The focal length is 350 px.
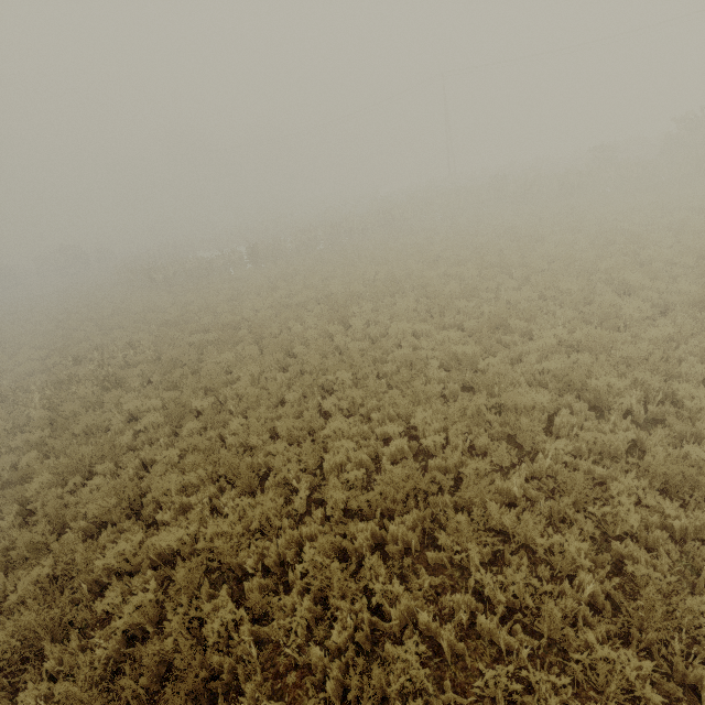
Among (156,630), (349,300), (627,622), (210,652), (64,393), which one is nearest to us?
(627,622)

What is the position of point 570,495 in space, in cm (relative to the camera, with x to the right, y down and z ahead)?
(310, 203, 502)

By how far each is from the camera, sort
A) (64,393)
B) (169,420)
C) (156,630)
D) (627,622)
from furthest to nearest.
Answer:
(64,393)
(169,420)
(156,630)
(627,622)

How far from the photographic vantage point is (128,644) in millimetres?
4723

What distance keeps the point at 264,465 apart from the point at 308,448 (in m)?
1.42

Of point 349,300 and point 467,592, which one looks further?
point 349,300

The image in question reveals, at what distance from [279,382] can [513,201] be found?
2333 centimetres

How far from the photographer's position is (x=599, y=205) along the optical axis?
19.5 meters

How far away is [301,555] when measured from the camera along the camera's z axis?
4.93m

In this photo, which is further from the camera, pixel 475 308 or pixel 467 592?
pixel 475 308

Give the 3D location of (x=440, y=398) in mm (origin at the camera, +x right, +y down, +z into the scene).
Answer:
(1899, 991, 7645)

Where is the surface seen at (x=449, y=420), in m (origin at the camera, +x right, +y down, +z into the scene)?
(1.87, 1.30, 6.76)

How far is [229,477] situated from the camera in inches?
273

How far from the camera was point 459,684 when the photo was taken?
3.71 metres

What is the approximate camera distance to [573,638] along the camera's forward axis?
142 inches

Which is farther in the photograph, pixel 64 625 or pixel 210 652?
pixel 64 625

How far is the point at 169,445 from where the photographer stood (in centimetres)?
844

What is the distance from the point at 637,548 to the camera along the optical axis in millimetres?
4246

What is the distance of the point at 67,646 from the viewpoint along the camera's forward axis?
15.1 feet

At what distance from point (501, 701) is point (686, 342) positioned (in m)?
8.10

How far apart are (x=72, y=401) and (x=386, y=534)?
11025 millimetres
